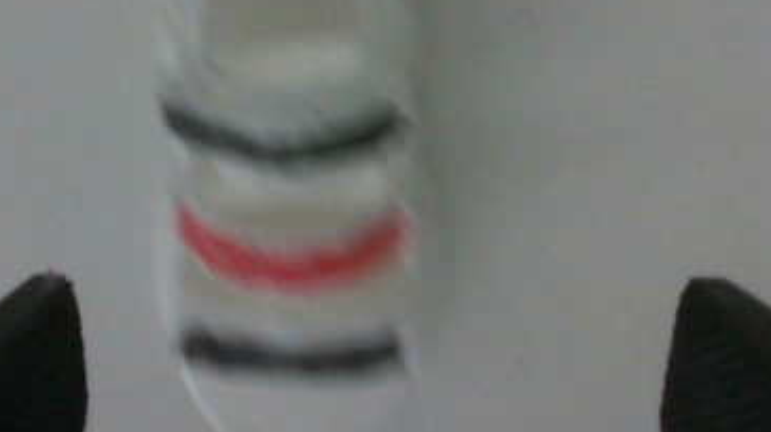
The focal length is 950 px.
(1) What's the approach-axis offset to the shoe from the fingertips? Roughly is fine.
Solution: The shoe is 6 cm ahead.
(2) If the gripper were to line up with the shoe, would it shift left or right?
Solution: My answer: left.
